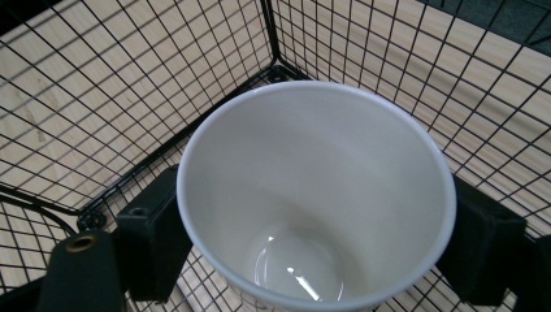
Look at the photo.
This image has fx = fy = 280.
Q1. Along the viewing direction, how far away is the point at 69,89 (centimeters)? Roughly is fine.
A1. About 29 centimeters.

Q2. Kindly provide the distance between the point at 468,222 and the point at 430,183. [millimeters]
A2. About 12 millimeters.

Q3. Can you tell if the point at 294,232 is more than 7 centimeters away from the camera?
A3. Yes.

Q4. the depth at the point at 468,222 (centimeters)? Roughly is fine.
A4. About 6 centimeters.

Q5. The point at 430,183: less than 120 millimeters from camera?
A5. Yes.

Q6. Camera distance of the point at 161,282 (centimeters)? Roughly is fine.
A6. About 7 centimeters.

